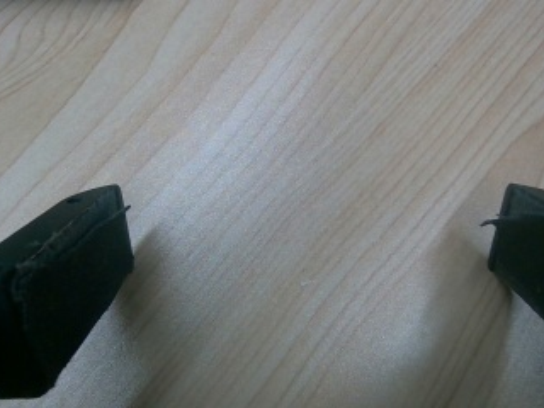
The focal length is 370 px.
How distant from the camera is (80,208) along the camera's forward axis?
2.82 inches

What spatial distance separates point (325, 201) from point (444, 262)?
3.5 cm

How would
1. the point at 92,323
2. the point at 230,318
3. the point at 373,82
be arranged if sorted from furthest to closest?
1. the point at 373,82
2. the point at 230,318
3. the point at 92,323

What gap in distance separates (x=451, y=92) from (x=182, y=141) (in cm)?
8.6

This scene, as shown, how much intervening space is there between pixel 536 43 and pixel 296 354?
0.130 metres

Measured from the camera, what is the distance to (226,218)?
102 mm

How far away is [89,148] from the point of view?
0.366ft

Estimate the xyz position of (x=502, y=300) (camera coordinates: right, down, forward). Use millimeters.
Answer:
(59, 25, 92)

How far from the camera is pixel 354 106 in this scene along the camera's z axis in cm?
11.5

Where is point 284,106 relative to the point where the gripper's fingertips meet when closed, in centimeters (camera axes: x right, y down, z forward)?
(-1.0, -3.3, 0.4)

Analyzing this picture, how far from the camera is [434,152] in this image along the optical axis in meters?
0.108

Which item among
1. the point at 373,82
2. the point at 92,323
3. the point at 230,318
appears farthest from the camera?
the point at 373,82

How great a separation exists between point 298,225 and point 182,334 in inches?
1.58

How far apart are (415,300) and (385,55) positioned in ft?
0.264

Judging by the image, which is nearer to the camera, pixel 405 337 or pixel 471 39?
pixel 405 337

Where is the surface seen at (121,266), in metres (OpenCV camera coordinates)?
(-0.033, 0.014, 0.082)

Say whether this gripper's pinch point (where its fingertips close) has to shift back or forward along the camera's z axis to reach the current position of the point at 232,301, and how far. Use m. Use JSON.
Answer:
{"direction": "back", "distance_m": 0.018}

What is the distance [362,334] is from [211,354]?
0.037 metres

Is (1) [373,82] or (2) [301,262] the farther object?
(1) [373,82]

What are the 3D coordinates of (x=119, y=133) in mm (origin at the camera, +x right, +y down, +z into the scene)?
(-46, -21, 113)

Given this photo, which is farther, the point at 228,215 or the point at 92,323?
the point at 228,215

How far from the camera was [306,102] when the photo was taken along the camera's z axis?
116 mm

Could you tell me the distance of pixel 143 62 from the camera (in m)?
0.124

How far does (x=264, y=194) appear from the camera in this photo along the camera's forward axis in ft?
0.342

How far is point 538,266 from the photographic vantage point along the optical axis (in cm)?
7.1

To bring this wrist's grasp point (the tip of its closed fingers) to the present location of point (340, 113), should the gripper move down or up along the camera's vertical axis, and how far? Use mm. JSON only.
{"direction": "up", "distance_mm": 30}

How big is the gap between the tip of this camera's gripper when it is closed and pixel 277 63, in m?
0.051
